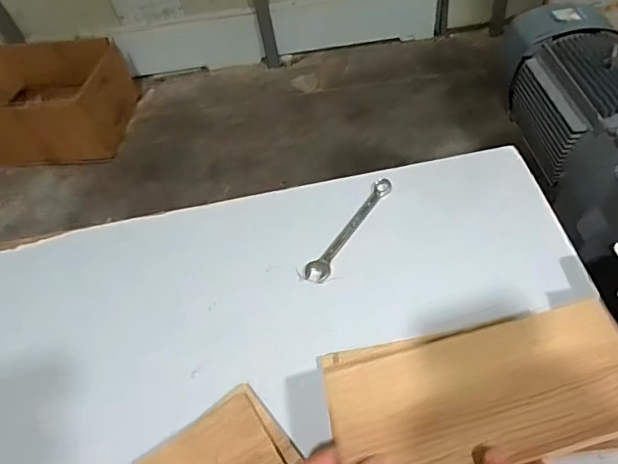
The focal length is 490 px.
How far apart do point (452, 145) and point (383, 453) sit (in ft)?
6.150

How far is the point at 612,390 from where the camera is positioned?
0.434m

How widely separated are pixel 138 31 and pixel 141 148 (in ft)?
2.105

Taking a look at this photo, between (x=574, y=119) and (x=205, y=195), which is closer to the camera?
(x=574, y=119)

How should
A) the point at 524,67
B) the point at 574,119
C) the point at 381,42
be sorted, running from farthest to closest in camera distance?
the point at 381,42 > the point at 524,67 > the point at 574,119

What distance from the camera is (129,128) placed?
2.303 m

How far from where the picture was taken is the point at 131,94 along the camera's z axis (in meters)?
2.399

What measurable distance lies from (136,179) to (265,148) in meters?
0.569

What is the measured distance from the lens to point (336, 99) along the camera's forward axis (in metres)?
2.407

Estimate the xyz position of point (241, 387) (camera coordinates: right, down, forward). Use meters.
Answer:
(-0.078, 0.182, 0.579)

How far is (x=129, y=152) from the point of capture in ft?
7.348

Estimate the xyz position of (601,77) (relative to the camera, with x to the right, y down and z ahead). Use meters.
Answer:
(0.504, -0.266, 0.806)

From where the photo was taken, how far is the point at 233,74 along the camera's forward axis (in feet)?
8.134

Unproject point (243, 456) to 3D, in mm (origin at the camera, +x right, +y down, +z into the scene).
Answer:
(-68, 236, 523)

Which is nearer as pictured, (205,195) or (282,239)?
(282,239)

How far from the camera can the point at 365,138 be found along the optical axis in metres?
2.241

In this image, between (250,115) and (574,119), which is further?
(250,115)

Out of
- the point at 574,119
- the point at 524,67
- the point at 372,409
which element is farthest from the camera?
the point at 524,67

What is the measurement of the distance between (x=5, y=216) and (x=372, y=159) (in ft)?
4.950

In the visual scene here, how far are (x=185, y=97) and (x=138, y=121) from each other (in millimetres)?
242

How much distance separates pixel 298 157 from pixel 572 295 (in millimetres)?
1680

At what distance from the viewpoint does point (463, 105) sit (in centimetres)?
221.3

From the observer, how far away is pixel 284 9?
2.480 m
